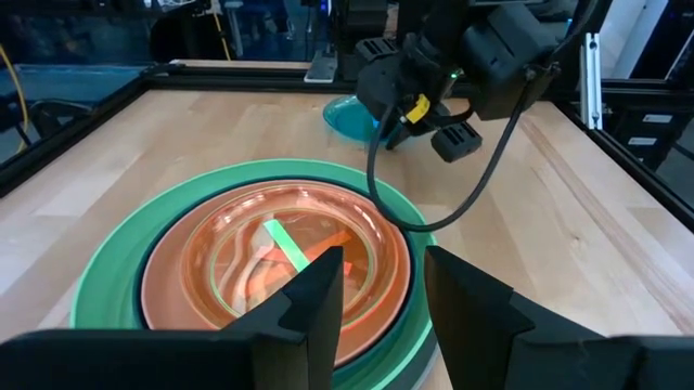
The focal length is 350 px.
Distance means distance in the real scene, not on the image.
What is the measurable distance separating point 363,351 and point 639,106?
0.668m

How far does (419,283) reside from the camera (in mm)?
238

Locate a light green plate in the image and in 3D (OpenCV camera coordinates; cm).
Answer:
[114,286], at (-15.8, 5.9, 23.4)

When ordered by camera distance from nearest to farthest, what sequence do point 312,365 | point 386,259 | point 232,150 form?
point 312,365 → point 386,259 → point 232,150

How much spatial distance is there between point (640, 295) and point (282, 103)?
50.0 centimetres

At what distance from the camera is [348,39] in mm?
550

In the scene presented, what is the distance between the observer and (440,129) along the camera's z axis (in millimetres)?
359

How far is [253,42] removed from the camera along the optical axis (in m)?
2.936

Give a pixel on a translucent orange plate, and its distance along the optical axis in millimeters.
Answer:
(233, 244), 280 millimeters

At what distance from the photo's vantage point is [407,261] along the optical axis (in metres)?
0.252

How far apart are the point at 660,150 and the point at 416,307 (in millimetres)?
680

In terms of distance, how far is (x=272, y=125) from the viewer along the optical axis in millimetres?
502

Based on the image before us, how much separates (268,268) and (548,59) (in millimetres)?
264

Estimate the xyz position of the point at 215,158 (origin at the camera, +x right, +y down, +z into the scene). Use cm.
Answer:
(-16.4, -4.9, 42.7)

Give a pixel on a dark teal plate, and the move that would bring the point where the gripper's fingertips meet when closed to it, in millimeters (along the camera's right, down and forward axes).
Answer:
(139, 295), offset (-143, 42, 109)

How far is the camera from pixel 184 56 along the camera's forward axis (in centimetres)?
203.0

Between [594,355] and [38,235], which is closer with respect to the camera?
[594,355]

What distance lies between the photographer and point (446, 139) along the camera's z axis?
13.91 inches

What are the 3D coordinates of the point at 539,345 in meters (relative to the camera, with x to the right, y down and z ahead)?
(0.028, 0.022, 0.052)
